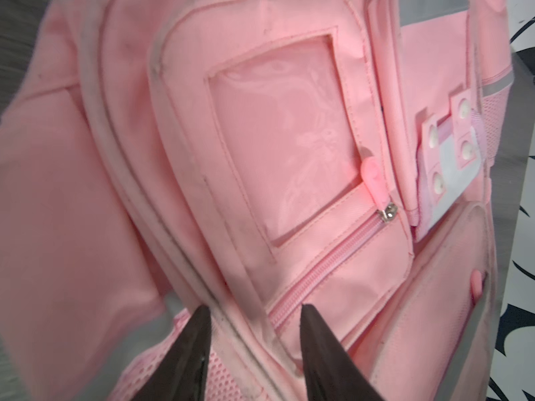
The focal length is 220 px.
With sorted(objs, key=lambda o: -o.x), would the zip at (x=383, y=218) appear before or after a detection at the image's centre column?
before

Would shifting the gripper to the left, as the camera sees it, shrink its sideways misalignment with the zip at (x=383, y=218)?
no

